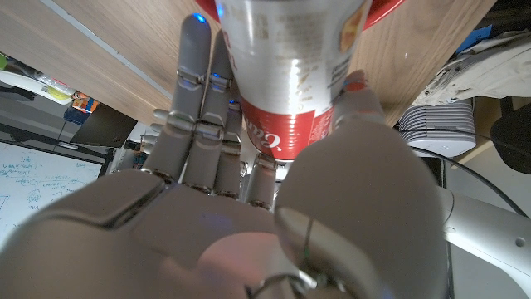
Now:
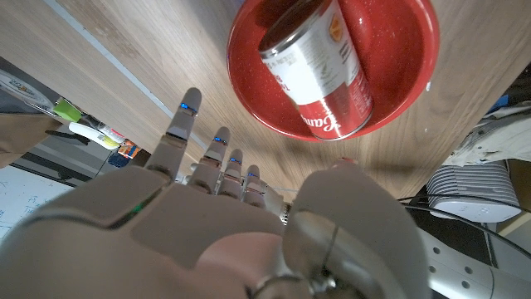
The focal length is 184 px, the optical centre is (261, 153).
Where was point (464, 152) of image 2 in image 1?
[438, 91]
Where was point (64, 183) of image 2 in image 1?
[21, 146]
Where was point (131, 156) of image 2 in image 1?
[90, 110]
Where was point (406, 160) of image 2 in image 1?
[382, 95]
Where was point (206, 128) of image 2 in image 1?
[159, 67]
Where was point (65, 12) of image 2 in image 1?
out of view
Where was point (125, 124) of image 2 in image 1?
[59, 66]
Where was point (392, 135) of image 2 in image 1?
[370, 64]
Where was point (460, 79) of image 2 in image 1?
out of view
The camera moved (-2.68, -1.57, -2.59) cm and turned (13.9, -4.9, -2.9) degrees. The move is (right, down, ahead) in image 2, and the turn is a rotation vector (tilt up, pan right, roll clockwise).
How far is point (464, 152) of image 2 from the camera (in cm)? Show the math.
Match in image 1: (438, 91)
Lens distortion: small
Without the rotation = (438, 91) rotated by (-13.9, 4.9, 2.9) degrees = (463, 144)
Shift in y = 144 - 152 = -8 px, too small to triangulate
Estimated depth: about 76.1 cm
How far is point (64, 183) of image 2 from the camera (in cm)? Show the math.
Match in image 1: (21, 146)
Lens distortion: small
Without the rotation = (21, 146) rotated by (-13.9, 4.9, 2.9) degrees = (56, 179)
Shift in x = 56 - 64 = -8 px, too small to triangulate
Estimated depth: about 146.3 cm
